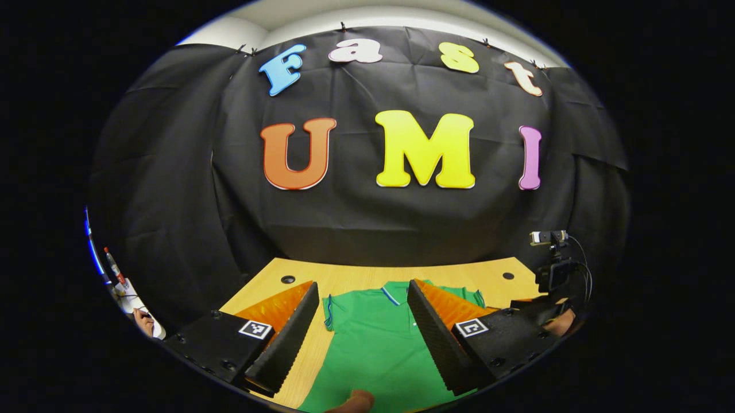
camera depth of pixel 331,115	0.575 m
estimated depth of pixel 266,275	0.551 m
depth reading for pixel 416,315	0.112 m
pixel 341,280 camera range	0.577 m
